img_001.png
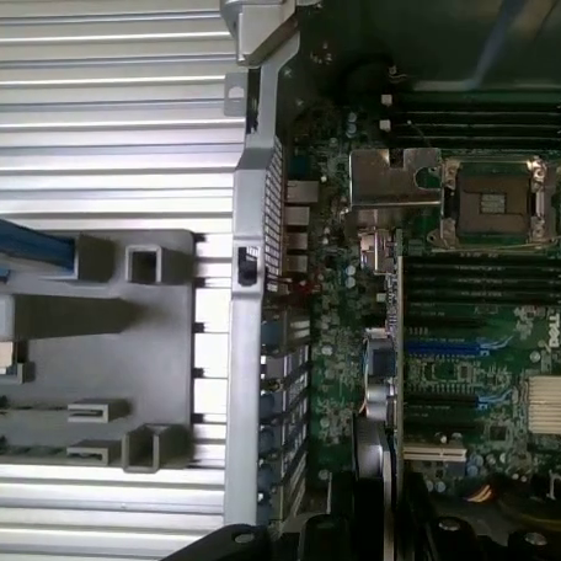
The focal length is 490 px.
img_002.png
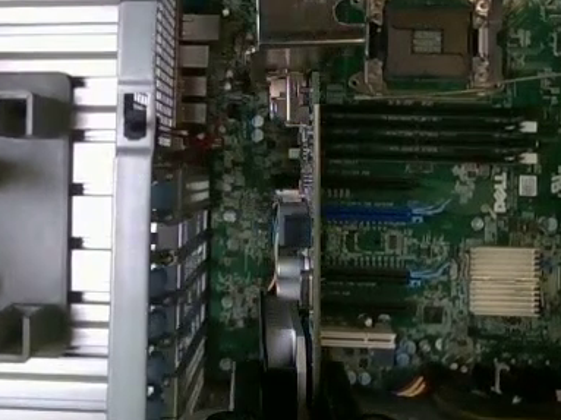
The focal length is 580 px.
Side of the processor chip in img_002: right.
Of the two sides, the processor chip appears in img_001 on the right.
